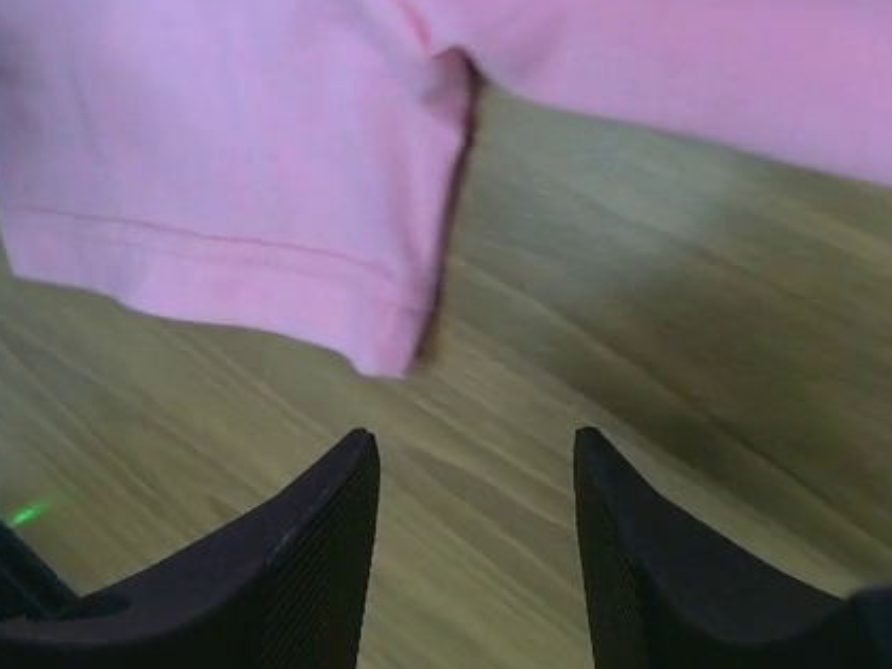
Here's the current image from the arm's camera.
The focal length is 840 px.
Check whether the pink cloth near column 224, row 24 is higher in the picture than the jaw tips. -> Yes
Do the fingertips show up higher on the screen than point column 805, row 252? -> No
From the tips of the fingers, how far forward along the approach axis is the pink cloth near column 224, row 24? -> Roughly 0.090 metres
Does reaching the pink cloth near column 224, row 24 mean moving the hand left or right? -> Left
